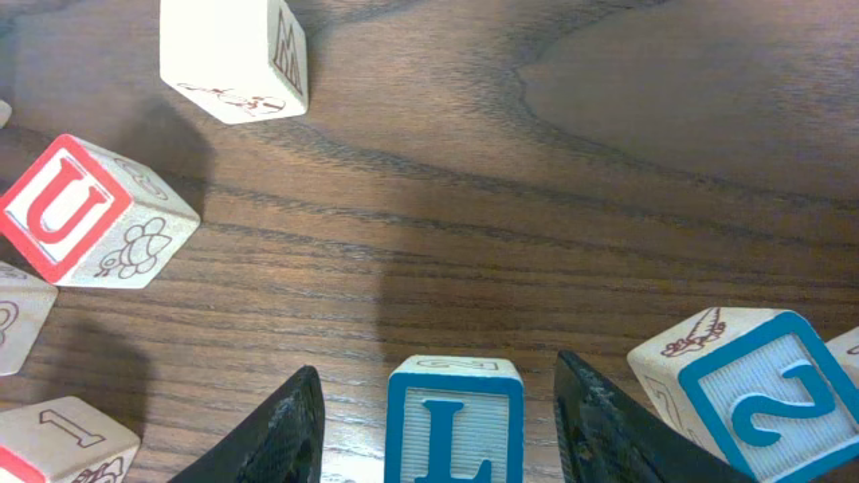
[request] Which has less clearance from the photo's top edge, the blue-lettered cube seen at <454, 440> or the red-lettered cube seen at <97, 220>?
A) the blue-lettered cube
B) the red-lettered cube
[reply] B
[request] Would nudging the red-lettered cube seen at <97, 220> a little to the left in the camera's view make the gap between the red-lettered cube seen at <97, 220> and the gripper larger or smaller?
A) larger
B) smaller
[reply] A
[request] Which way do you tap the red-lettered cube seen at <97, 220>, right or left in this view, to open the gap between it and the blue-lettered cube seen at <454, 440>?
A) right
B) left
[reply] B
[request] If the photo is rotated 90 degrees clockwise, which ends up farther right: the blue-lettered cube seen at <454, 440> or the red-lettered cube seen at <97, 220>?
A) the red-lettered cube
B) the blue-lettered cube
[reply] A
